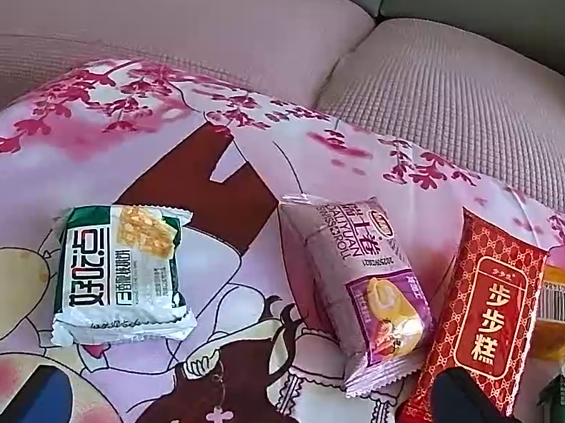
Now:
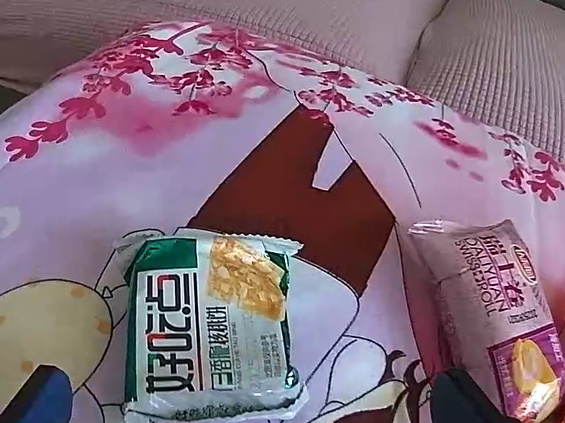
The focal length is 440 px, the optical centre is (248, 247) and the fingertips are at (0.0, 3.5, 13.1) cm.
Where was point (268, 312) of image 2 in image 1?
[161, 253]
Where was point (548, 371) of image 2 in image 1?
[407, 305]
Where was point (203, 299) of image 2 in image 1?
[113, 245]
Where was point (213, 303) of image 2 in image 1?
[120, 248]
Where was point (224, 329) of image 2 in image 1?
[128, 264]
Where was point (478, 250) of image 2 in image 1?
[336, 213]
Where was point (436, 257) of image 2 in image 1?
[301, 220]
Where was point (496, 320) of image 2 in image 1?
[351, 263]
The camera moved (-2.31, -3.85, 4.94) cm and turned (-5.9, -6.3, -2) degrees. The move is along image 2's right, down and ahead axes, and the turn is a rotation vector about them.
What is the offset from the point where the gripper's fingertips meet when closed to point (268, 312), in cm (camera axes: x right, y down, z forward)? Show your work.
Match in image 1: (161, 253)
Lens distortion: small
Corrected for the turn = (161, 253) rotated by (5.9, 6.3, 2) degrees = (211, 206)
Shift in y = 206 - 312 = -106 px
Pixels from centre = 206 - 247 = -41 px
Depth = (focal length × move down - pixels from centre × move ahead) / shift = (440 × (-3.85) - (-41) × 4.94) / (-106) = (-1694 - (-202.54)) / (-106) = -1491.46 / (-106) = 14.1 cm
Right of the camera = (x - centre x) × depth / focal length = (268 - 248) × 14.1 / 440 = 0.6 cm
Down from the camera = (y - centre y) × depth / focal length = (312 - 247) × 14.1 / 440 = 2.1 cm
From the fingertips = (right, down, depth) - fingertips = (0.6, 2.1, 14.1) - (0.0, 3.5, 13.1) = (0.6, -1.4, 1.0) cm
Would the fingertips close on that exact spot? maybe
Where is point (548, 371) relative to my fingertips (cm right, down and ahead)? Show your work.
Match in image 1: (407, 305)
Lens distortion: too large to triangulate
Estimated depth ≈ 13.9 cm
Right of the camera ≈ 11.9 cm
Down from the camera ≈ 4.9 cm
From the fingertips = (right, down, depth) - fingertips = (11.9, 4.9, 13.9) - (0.0, 3.5, 13.1) = (11.9, 1.4, 0.8) cm
Would the fingertips close on that exact spot? no
